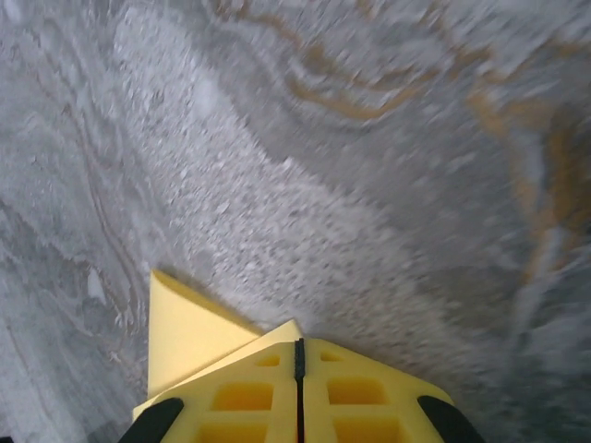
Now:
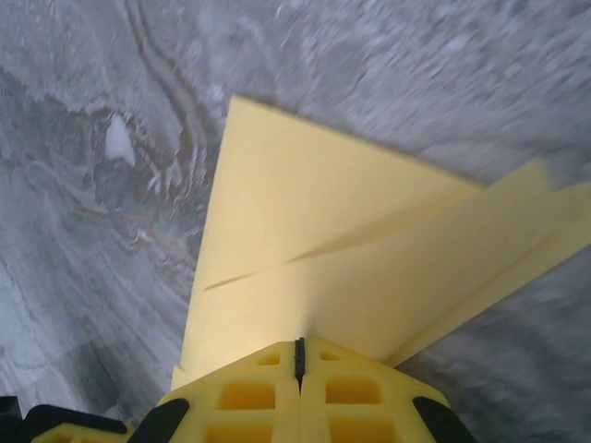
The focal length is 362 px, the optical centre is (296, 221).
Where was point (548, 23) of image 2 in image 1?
[285, 264]
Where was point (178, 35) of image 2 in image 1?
[122, 224]
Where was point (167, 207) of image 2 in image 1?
[127, 338]
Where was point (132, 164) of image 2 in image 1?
[104, 304]
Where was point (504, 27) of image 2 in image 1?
[269, 261]
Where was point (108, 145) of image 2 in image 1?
[89, 287]
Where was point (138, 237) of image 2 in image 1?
[112, 358]
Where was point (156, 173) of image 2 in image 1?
[119, 313]
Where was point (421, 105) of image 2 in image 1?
[242, 297]
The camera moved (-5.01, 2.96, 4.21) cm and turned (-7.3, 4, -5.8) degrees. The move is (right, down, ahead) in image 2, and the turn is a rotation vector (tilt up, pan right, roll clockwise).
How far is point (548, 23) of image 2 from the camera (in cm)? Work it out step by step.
Match in image 1: (285, 264)
Lens distortion: small
Corrected for the turn = (285, 264) rotated by (7.3, -4, 5.8) degrees = (258, 215)
Shift in x = 258 - 548 = -290 px
Pixels from centre = 258 - 296 = -38 px
Depth = (focal length * move right - pixels from centre * move ahead) / shift = (362 * (-5.01) - (-38) * 4.21) / (-290) = (-1813.62 - (-159.98)) / (-290) = -1653.64 / (-290) = 5.7 cm
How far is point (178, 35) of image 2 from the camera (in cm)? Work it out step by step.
Match in image 1: (122, 224)
Lens distortion: small
Corrected for the turn = (122, 224) rotated by (7.3, -4, 5.8) degrees = (91, 157)
Shift in y = 157 - 35 = 122 px
Pixels from centre = 157 - 221 = -64 px
Depth = (focal length * move down - pixels from centre * move ahead) / shift = (362 * 2.96 - (-64) * 4.21) / 122 = (1071.52 - (-269.44)) / 122 = 1340.96 / 122 = 11.0 cm
